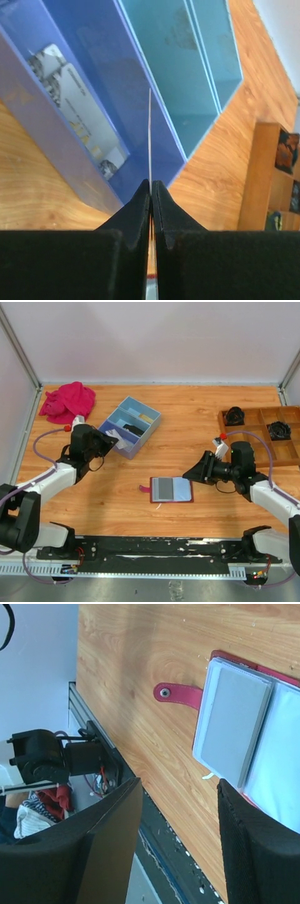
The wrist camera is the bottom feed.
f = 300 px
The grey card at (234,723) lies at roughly 239 mm from the camera.
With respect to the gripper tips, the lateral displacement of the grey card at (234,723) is 42 mm to the right.
